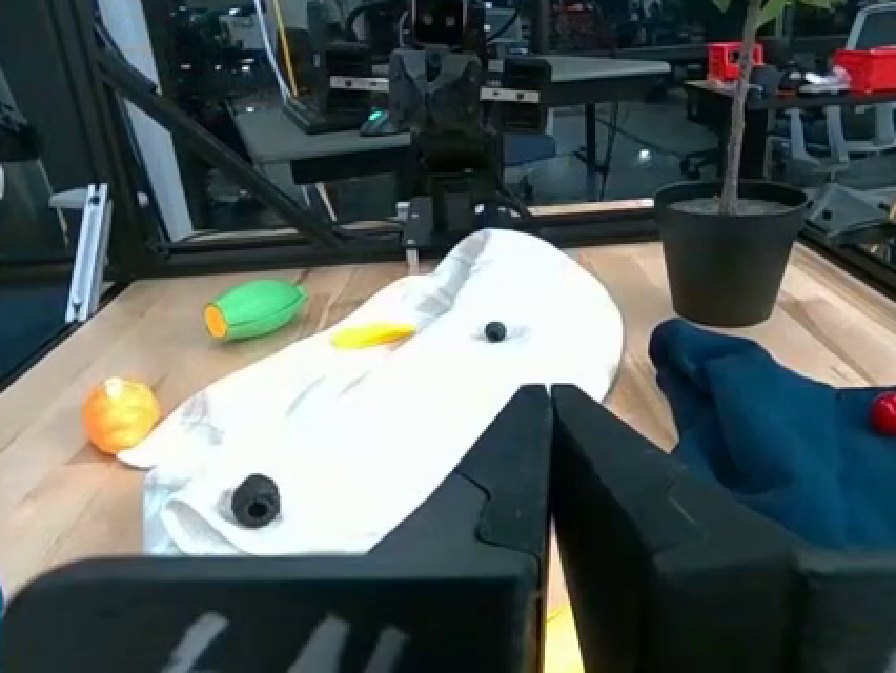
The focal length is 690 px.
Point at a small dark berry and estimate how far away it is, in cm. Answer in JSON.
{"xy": [255, 501], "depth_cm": 32.5}
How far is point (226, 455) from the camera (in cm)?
36.6
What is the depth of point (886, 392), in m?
0.431
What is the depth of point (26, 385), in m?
0.527
